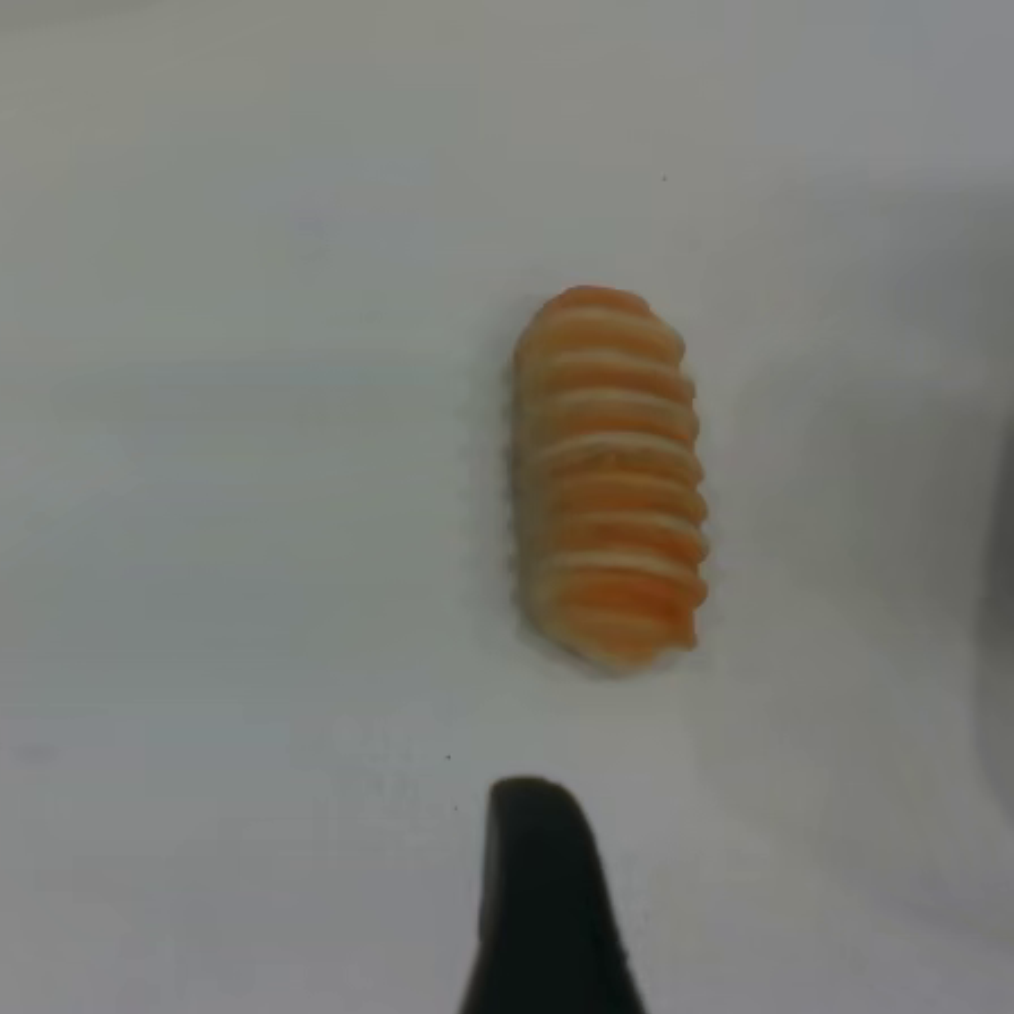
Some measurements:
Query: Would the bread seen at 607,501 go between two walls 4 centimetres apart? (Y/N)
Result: N.
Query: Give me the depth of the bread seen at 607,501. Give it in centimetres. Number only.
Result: 46.6
